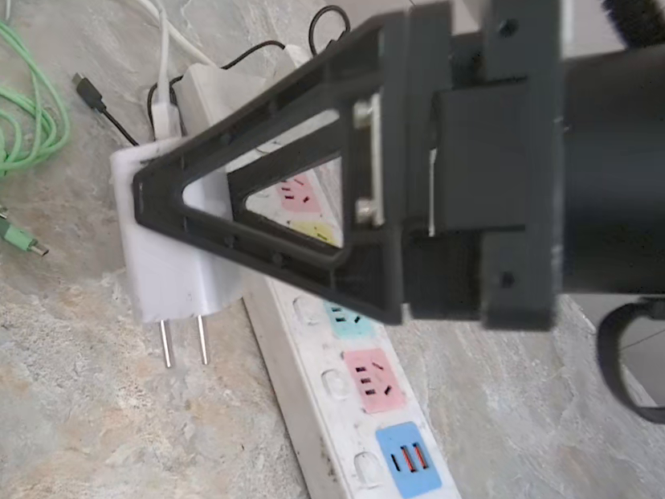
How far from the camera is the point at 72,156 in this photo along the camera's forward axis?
29.9cm

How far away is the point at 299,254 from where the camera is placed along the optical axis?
0.464 feet

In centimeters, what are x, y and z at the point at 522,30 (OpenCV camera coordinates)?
(3.4, -3.9, 12.0)

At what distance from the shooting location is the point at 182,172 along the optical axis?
0.502 ft

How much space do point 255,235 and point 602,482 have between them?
1.397ft

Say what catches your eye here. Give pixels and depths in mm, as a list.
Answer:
- plug (162, 252): 165 mm
- white power strip (363, 421): 296 mm

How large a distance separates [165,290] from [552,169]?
10.9cm

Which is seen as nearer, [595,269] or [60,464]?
[595,269]

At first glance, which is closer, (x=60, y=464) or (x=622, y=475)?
(x=60, y=464)

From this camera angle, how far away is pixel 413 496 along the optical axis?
292 mm

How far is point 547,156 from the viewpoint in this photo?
0.392ft

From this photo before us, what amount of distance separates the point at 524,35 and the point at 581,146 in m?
0.032

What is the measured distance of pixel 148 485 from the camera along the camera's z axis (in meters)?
0.231

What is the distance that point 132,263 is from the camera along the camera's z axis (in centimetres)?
16.6

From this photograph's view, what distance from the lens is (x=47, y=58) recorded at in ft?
1.076

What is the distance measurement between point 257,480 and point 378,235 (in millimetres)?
185

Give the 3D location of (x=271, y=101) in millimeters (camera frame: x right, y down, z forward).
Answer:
(-17, -35, 140)

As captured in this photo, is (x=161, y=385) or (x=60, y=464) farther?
(x=161, y=385)
